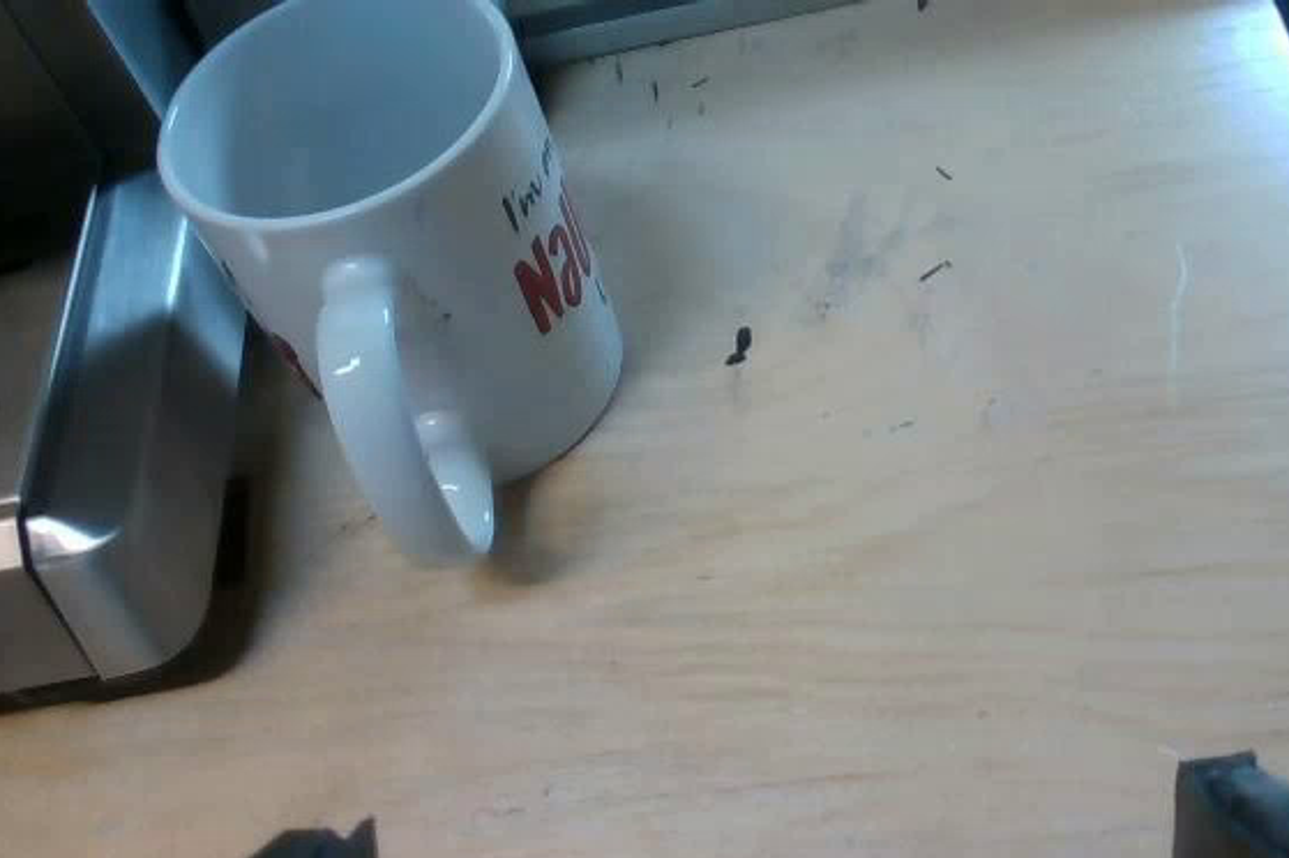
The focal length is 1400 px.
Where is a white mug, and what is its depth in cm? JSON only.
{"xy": [358, 151], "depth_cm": 34.9}
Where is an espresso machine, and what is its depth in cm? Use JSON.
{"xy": [107, 312], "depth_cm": 34.4}
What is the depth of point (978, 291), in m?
0.368
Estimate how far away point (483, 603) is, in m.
0.344
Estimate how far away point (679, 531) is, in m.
0.344
